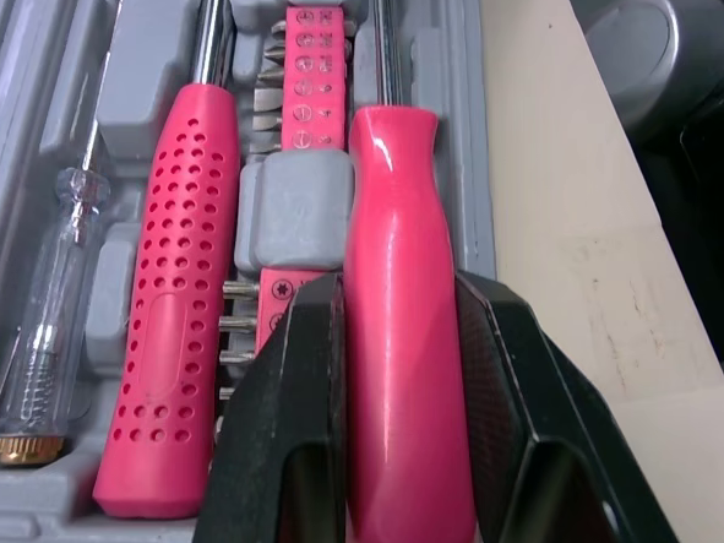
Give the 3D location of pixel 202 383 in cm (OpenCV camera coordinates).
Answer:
(-3.1, 2.2, 9.5)

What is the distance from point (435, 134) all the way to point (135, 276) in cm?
7.6

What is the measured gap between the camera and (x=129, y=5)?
130mm

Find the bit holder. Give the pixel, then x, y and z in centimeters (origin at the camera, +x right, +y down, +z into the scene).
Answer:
(300,72), at (-1.5, -5.0, 12.1)

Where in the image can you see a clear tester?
[47,319]

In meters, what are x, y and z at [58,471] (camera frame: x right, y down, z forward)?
(-0.057, 0.037, 0.090)

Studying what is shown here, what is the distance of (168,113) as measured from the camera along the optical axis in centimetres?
12.0

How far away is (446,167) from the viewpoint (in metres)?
0.114

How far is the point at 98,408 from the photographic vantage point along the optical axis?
0.350 ft

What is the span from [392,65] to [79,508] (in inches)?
4.70

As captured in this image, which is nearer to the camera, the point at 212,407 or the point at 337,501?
the point at 337,501

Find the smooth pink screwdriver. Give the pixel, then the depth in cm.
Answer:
[402,356], 7.7 cm

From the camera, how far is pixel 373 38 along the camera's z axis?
0.417 ft

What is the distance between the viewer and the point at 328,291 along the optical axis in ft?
0.272

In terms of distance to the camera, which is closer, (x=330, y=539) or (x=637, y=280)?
(x=330, y=539)

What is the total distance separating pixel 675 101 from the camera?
0.278 meters

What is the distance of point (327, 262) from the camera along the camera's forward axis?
99 mm

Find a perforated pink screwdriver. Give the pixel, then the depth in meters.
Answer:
[169, 305], 0.098 meters

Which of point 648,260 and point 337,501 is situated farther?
point 648,260

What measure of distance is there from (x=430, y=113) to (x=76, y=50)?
93 mm

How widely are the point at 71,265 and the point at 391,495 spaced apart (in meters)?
0.087
